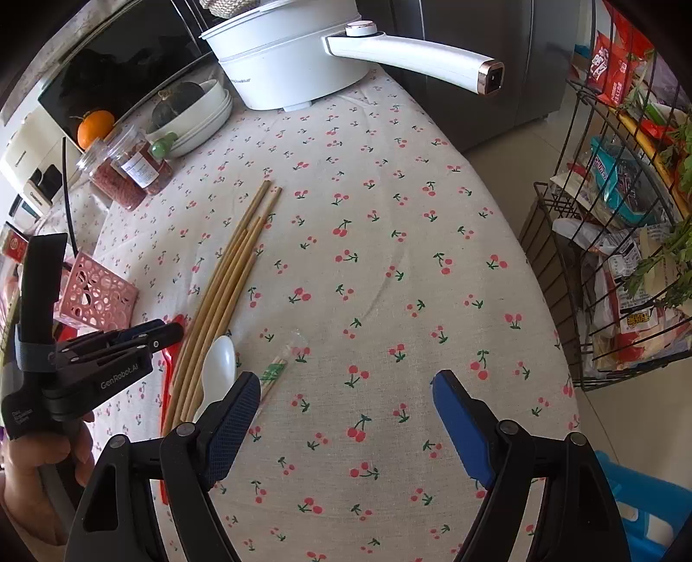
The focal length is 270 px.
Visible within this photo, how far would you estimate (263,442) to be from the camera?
164 millimetres

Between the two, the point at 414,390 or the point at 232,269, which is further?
the point at 232,269

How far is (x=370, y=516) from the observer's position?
0.128m

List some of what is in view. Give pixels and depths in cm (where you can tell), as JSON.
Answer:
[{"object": "white spoon", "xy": [218, 365], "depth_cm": 18.2}, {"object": "long handle", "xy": [414, 59]}]

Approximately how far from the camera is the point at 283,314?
0.647 ft

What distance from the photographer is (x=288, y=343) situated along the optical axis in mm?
187

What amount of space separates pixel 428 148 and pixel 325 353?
0.223 meters

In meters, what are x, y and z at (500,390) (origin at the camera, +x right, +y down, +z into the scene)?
(0.096, 0.055, 0.142)

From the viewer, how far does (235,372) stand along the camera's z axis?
18.8 cm

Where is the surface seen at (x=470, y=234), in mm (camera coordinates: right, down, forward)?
(95, -53, 186)

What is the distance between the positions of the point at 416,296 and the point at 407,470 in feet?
0.377

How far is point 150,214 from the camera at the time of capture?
0.974ft

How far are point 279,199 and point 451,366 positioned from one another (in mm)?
214

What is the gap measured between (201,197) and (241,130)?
138 mm

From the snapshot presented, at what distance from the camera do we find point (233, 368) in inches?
6.76

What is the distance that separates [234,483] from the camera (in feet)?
0.507

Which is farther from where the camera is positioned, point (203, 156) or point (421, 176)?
point (203, 156)

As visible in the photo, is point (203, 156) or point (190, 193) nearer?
point (190, 193)
